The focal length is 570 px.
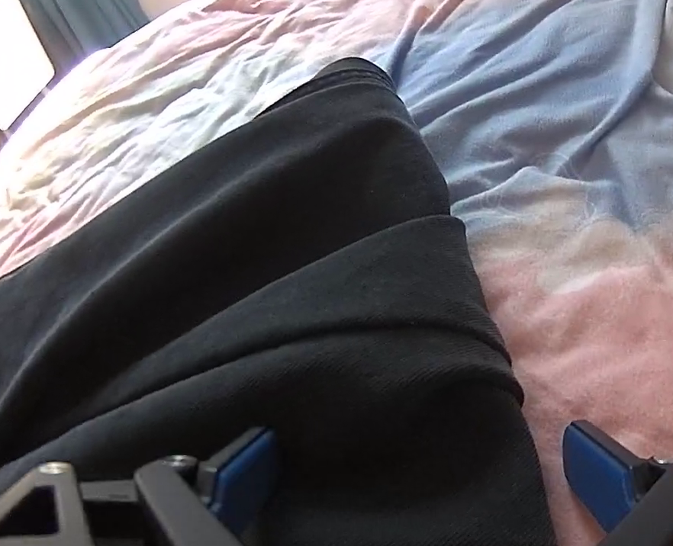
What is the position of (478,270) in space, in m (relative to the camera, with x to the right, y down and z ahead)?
(0.055, -0.001, 0.215)

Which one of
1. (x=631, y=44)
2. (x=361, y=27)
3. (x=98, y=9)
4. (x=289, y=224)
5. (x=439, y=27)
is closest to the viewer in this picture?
(x=289, y=224)

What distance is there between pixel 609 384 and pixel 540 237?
0.244ft

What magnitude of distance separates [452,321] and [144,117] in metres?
0.47

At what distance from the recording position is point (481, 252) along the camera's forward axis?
22.1cm

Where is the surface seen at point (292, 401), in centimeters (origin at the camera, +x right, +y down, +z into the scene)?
(-1.2, 3.3, 14.3)

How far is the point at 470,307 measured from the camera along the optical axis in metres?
0.16

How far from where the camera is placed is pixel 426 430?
133 millimetres

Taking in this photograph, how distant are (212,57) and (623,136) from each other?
441 mm

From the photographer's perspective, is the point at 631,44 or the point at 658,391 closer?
the point at 658,391

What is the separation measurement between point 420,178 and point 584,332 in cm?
9.1

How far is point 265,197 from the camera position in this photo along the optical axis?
226 millimetres

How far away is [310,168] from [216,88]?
1.021ft

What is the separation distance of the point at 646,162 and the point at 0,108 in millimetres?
1591

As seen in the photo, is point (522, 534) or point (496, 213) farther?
point (496, 213)

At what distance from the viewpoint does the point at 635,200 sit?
203 millimetres

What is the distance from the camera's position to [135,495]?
8.7 centimetres

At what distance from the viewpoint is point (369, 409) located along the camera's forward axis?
0.14 m

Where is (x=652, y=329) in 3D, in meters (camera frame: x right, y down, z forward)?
(0.102, 0.018, 0.164)

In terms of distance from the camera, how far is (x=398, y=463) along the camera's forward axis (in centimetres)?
13.3

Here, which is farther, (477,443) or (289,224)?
(289,224)

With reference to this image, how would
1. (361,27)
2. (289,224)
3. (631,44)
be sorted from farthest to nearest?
(361,27), (631,44), (289,224)

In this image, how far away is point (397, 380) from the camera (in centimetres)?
13.7
